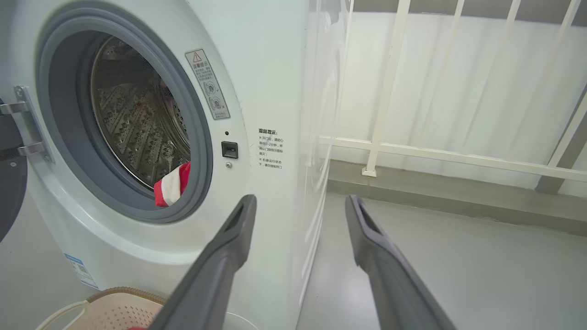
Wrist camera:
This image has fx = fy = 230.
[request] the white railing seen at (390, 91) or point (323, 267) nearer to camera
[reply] point (323, 267)
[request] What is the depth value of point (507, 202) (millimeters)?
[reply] 1013 millimeters
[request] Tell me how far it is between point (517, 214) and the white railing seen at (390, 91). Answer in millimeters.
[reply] 803 millimeters
